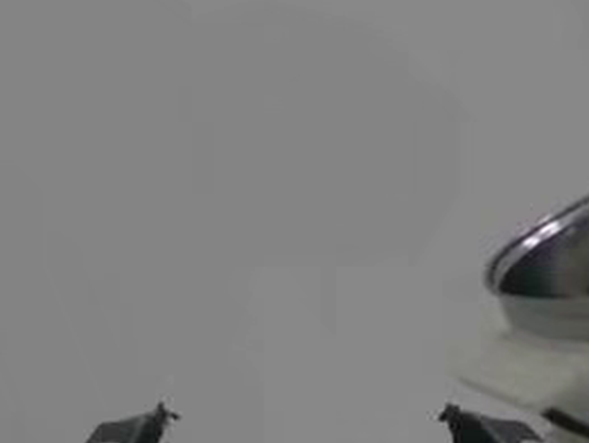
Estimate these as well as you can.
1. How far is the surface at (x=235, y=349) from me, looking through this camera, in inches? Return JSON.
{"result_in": 25.5}
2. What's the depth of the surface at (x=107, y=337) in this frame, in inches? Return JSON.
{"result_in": 24.6}
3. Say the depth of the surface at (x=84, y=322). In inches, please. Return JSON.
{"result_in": 24.4}
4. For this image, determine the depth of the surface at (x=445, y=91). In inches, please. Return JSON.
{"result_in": 26.2}
